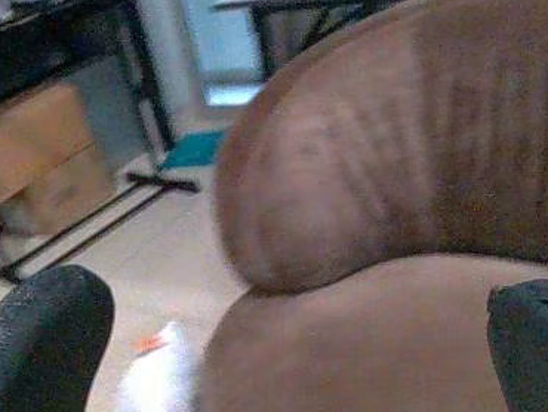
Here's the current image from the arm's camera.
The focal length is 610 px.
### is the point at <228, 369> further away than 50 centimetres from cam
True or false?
true

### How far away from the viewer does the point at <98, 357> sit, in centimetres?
9.4 centimetres

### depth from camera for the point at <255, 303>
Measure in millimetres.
913 millimetres

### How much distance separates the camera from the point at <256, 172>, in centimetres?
85.9 centimetres

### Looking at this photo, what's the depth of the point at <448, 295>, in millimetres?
817 millimetres

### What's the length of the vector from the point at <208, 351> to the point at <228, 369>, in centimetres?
7.2 centimetres

